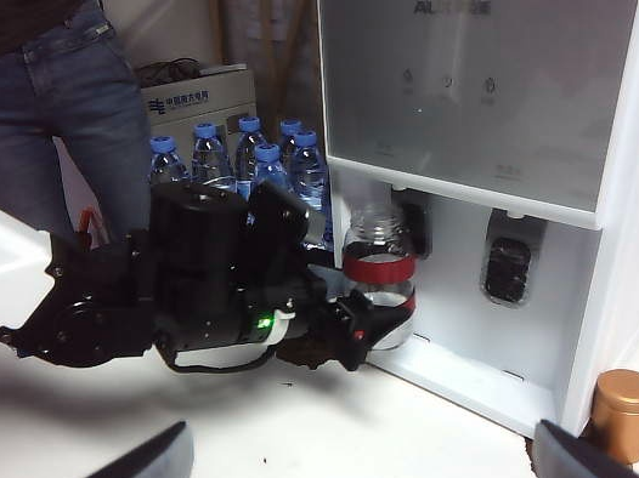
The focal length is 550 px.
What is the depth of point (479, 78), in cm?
36.1
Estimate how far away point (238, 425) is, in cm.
51.2
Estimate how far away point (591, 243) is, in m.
0.387
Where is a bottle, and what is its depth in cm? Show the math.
Position in the image: (211, 169)
Opposite edges: (192, 157), (227, 157)
Span in pixels = 227 - 192 = 35 px
True span ≈ 5.3 cm
Depth = focal length * true span / span in pixels = 550 * 5.3 / 35 = 83.3 cm
